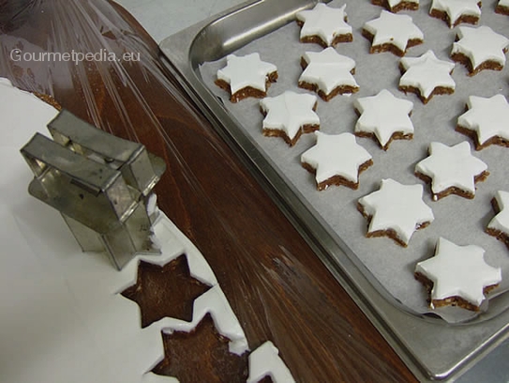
The width of the metal cookie cutter at x=96, y=186 is 4.9 centimetres.
Between the metal cookie cutter at x=96, y=186 and the iced cinnamon star cookie at x=457, y=276, the bigger item is the metal cookie cutter.
The real-world distance between the metal cookie cutter at x=96, y=186 and the iced cinnamon star cookie at x=457, y=276 is approximately 20.8 centimetres.
Between the iced cinnamon star cookie at x=457, y=276 and the metal cookie cutter at x=96, y=186, the nearer to the camera turns out to be the metal cookie cutter.
